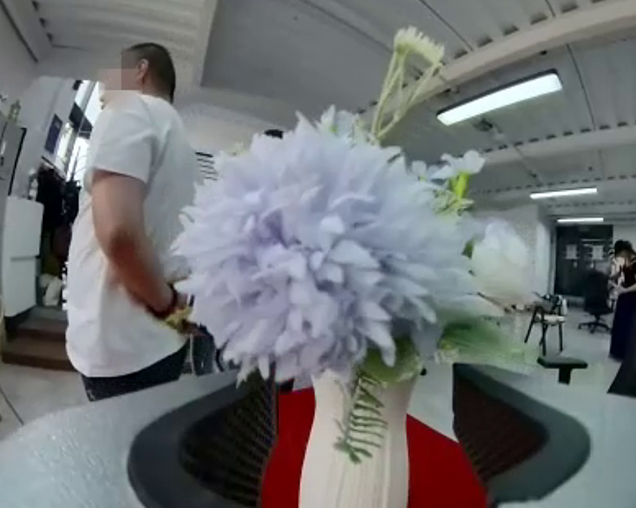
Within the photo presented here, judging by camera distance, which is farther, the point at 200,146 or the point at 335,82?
the point at 200,146

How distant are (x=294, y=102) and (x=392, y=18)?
1.653 m

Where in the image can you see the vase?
[353,487]

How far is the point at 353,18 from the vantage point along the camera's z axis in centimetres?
145.5

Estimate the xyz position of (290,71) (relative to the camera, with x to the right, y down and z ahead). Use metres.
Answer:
(-0.349, -1.850, 2.227)

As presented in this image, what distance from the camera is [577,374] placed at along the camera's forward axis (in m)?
1.624

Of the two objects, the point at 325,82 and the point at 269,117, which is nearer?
the point at 325,82

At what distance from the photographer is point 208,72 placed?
7.494 ft

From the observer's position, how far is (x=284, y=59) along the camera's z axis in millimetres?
2053

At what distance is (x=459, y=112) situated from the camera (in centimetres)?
184.5

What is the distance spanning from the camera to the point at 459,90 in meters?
1.955

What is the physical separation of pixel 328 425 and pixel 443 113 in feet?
8.492

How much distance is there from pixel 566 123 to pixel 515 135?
689 mm

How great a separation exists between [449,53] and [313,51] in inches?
47.54

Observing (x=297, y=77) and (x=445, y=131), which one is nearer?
(x=297, y=77)

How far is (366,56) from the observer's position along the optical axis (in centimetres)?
184.8

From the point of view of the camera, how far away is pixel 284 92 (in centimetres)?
261.7

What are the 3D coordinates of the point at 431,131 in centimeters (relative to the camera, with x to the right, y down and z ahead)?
(148.9, -168.3, 290.6)
